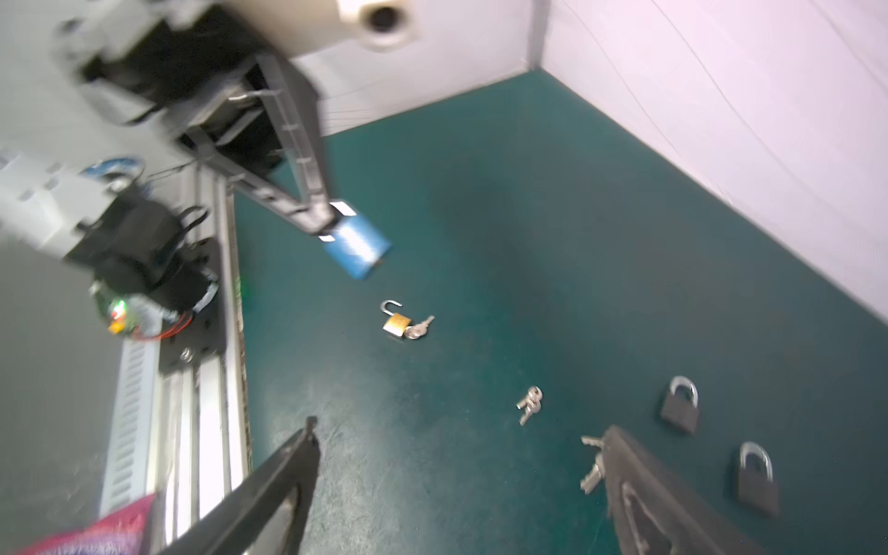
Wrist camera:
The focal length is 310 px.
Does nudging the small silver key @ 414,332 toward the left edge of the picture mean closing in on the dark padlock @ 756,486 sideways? No
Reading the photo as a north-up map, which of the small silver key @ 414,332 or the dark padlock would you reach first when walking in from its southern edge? The dark padlock
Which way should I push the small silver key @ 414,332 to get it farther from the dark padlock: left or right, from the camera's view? Left
